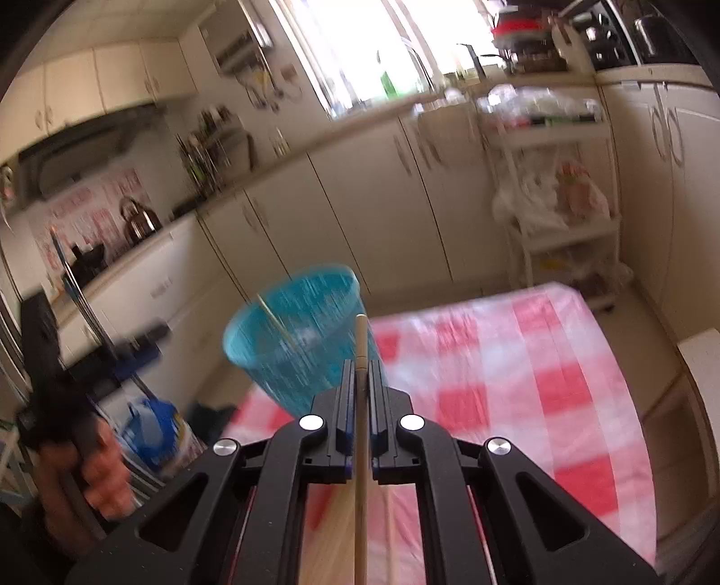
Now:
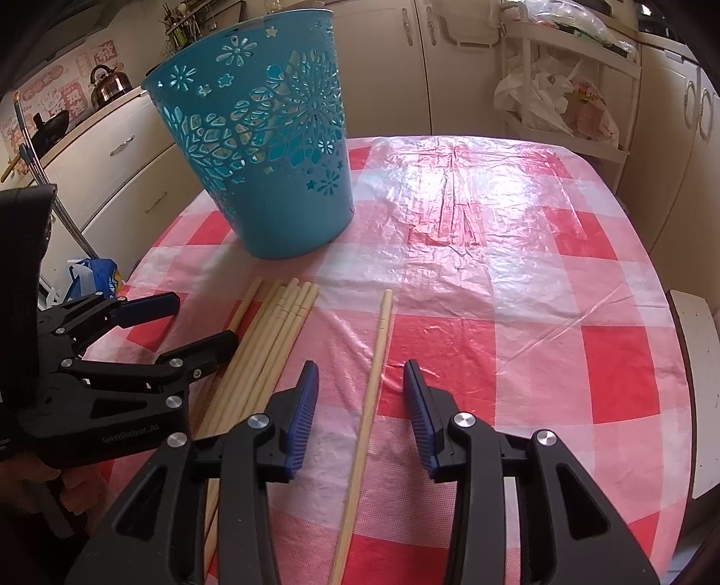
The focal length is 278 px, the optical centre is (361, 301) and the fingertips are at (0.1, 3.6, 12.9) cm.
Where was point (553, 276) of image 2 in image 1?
[537, 439]
